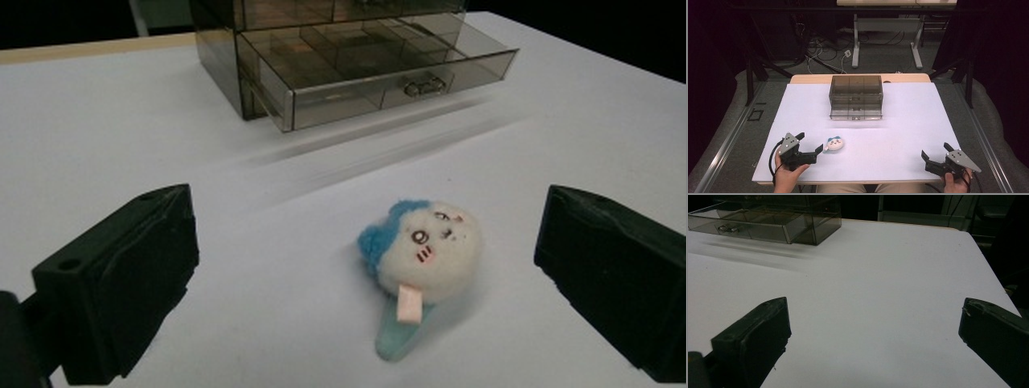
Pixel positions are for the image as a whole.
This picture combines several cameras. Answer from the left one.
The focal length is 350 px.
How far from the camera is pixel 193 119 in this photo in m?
0.284

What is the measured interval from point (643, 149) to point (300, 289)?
0.347 metres

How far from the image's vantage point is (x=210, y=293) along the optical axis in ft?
0.569

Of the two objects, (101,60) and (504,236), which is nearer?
(504,236)

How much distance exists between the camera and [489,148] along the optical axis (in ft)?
0.977

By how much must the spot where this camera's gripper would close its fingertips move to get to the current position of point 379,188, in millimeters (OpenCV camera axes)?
(15, -6, 133)

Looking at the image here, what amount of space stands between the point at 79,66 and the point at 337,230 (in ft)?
1.005

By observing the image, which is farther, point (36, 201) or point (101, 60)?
point (101, 60)

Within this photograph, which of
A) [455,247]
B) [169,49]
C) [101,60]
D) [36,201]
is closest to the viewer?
[455,247]

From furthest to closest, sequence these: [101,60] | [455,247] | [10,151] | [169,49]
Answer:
[169,49] → [101,60] → [10,151] → [455,247]

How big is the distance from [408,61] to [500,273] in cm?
22.4

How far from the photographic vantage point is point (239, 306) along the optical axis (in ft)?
0.557

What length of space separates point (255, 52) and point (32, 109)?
0.187 meters

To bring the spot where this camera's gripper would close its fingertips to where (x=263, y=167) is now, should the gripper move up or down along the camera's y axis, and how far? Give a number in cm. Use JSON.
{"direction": "up", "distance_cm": 2.1}

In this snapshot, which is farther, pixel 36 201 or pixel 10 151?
pixel 10 151

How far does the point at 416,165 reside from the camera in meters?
0.269

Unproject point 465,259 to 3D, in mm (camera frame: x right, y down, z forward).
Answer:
(58, 31, 168)

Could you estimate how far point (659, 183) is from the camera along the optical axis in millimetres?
286

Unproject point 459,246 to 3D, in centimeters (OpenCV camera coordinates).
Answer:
(5.6, 2.5, 17.0)

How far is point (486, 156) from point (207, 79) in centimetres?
26.4

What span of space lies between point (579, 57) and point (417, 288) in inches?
20.59

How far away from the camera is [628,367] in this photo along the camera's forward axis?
16.7 cm

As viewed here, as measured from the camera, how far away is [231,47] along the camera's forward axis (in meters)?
0.256

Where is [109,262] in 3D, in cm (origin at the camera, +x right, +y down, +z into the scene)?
(-4.1, 1.2, 6.1)

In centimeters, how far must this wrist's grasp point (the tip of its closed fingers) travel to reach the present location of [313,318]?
8.5

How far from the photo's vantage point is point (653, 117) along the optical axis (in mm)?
382

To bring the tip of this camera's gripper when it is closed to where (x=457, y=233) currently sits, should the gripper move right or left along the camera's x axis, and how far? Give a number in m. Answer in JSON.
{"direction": "right", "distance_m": 0.047}
